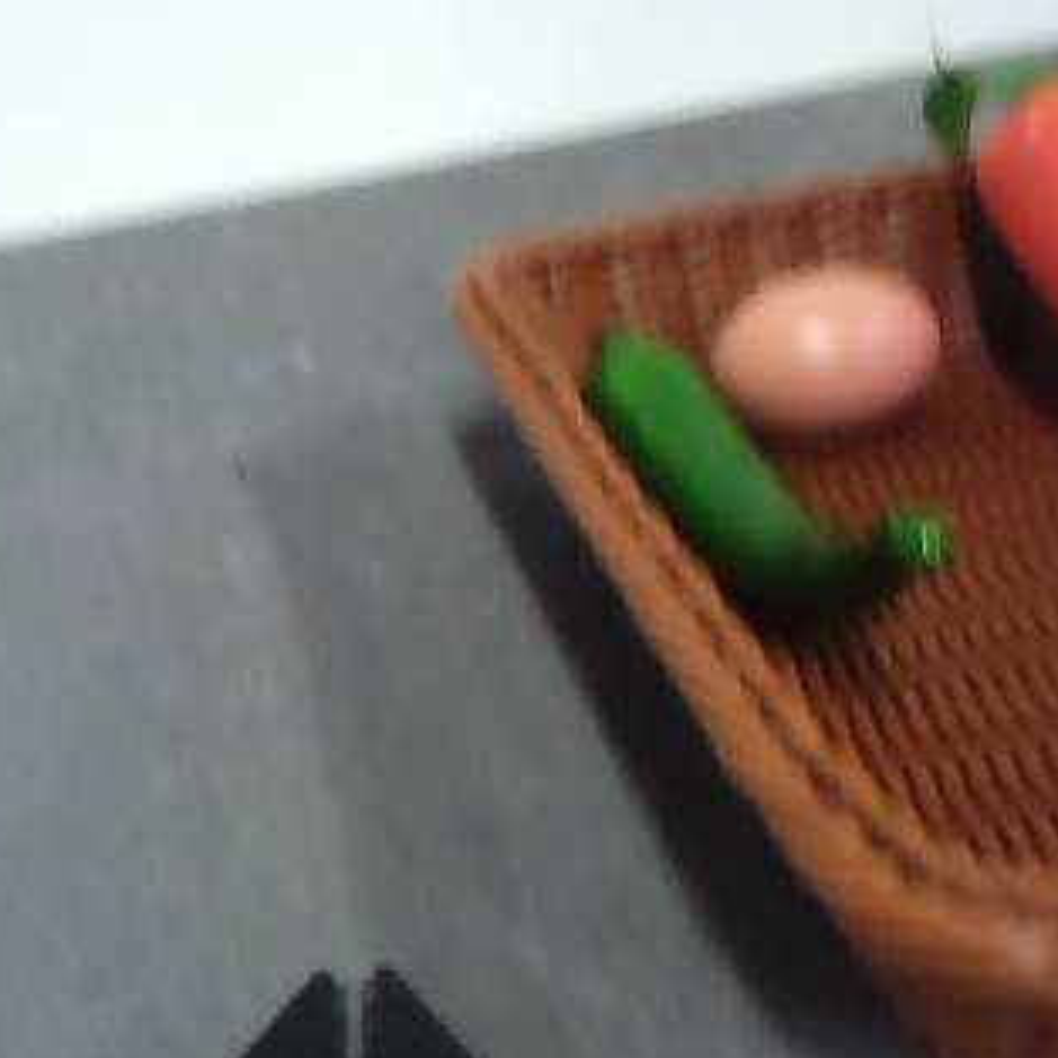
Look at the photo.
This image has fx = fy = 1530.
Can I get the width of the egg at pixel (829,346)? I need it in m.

0.059

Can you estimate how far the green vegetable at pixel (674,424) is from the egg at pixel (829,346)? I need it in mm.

61

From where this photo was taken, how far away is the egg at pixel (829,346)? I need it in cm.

40.7

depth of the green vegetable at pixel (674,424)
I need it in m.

0.378

